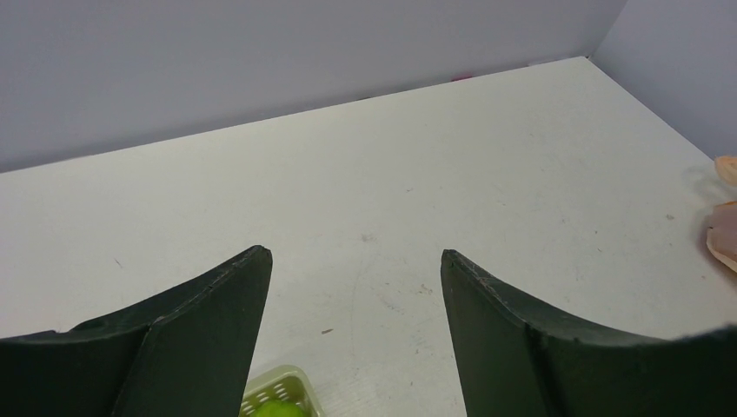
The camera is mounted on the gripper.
1. How much extra depth does pixel column 425, row 130 have over pixel column 199, row 303 in inches?
21 in.
2. How much extra depth does pixel column 293, row 100 have over pixel column 49, row 328 in inches?
9 in.
3. Kindly provide the distance between pixel column 49, row 328 and pixel column 293, row 100. [inches]
17 in.
4. How far away does pixel column 386, row 228 sit from the point where this was shot in inches?
20 in.
5. Camera distance of pixel column 375, row 228 in inches?
20 in.
6. Quick one: depth of pixel column 673, row 258 in inches?
20 in.
